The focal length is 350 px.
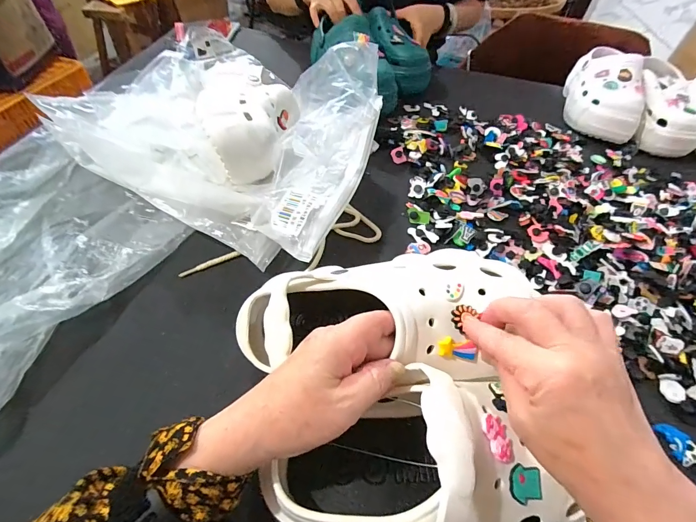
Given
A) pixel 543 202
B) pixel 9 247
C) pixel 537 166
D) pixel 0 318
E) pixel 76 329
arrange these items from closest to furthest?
pixel 0 318
pixel 76 329
pixel 9 247
pixel 543 202
pixel 537 166

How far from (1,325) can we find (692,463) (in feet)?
2.09

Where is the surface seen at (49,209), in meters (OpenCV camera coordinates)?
(-0.377, -0.065, 0.447)

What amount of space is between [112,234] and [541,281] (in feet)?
1.73

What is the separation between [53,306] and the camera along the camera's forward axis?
13.25 inches

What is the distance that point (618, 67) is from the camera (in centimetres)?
66.5

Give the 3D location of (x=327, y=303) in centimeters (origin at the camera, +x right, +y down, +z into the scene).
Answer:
(-1.9, 4.0, 33.1)

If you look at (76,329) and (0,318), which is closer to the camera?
(0,318)

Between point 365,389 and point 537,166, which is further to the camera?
point 537,166

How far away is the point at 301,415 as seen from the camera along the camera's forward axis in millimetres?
204

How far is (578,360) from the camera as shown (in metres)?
0.20

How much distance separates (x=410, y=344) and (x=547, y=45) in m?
1.41

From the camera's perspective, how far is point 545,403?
195 mm

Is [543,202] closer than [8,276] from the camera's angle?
No

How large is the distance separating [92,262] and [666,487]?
1.689 ft

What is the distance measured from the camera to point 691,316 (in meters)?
0.41

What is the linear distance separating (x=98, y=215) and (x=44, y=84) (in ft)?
4.49

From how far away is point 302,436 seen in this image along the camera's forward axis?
20.5cm

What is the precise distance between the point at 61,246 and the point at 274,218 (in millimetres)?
254

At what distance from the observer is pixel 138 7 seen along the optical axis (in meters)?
1.70

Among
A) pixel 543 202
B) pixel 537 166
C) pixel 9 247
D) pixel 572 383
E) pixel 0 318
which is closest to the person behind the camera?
pixel 572 383

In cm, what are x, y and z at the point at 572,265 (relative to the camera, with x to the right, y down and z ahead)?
(28.8, 0.6, 45.4)

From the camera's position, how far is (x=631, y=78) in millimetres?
652
